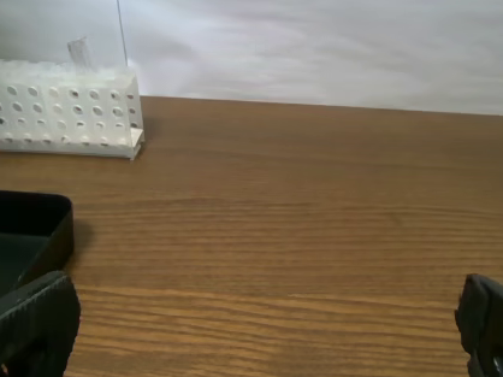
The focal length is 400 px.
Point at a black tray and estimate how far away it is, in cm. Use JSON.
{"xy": [5, 241], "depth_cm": 33.8}
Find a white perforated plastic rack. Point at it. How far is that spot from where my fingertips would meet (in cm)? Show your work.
Where the fingertips would meet: at (267, 298), depth ≈ 9.9 cm
White perforated plastic rack: at (47, 107), depth ≈ 43.5 cm
Ahead = object depth - fingertip depth = 43.5 - 9.9 = 33.6 cm
Right of the fingertips ≈ -24.3 cm
Down from the fingertips ≈ -10.8 cm
Distance = √(ahead² + right² + down²) = √(33.6² + (-24.3)² + (-10.8)²) = 42.8 cm
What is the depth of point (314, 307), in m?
0.301
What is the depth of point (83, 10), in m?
0.555
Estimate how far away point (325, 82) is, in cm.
60.5
